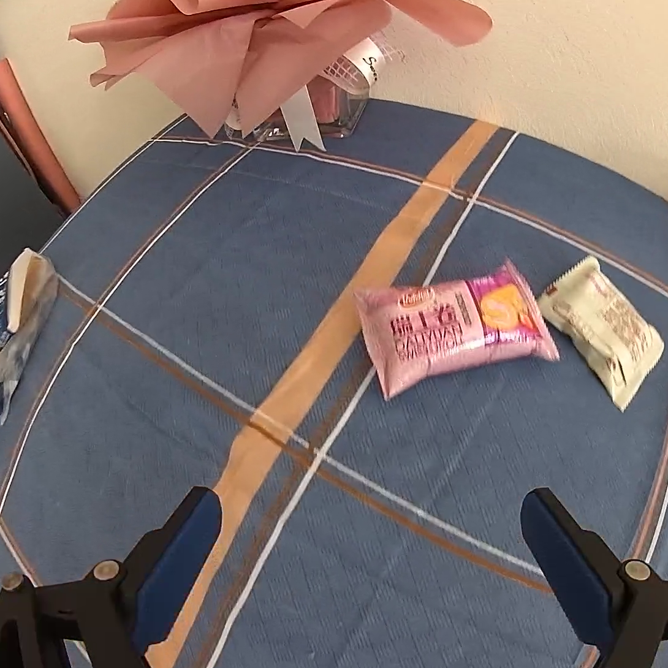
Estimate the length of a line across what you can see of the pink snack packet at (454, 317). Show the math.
Real size ≈ 4.7 cm
Endpoints: (446, 282), (466, 369)
Apparent size = √((466 − 446)² + (369 − 282)²) = 89 px
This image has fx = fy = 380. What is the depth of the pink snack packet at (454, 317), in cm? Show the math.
Depth = focal length × real size ÷ apparent size = 380 × 4.7 ÷ 89 = 20.1 cm
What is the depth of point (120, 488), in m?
0.196
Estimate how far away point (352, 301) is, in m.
0.237
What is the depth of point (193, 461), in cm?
20.1
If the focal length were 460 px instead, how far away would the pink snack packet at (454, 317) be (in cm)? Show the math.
Depth = focal length × real size ÷ apparent size = 460 × 4.7 ÷ 89 = 24.3 cm
